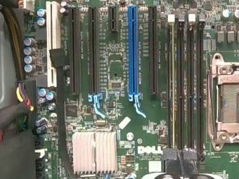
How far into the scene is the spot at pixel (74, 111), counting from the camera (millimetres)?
about 304 mm
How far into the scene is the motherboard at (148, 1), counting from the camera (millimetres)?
about 282 mm
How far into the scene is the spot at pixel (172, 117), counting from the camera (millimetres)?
about 289 mm
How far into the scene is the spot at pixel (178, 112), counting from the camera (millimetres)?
about 287 mm
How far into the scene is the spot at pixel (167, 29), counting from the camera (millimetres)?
about 281 mm
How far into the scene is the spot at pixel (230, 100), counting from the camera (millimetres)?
about 278 mm
